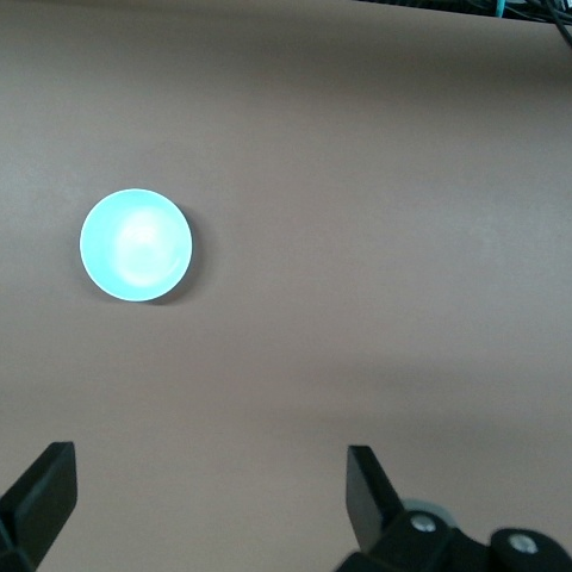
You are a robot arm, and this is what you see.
What distance separates the blue bowl from the camera?
Answer: about 20.9 inches
open gripper how much for the blue bowl?
Answer: about 4.7 inches
